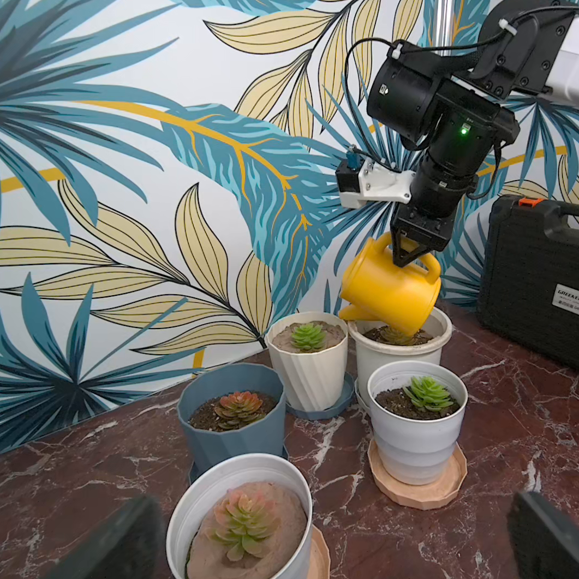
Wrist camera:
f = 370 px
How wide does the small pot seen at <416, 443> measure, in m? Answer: Looks like 0.112 m.
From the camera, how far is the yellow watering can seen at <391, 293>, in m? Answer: Depth: 0.501 m.
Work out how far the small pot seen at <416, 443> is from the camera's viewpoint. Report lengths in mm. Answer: 447 mm from the camera.
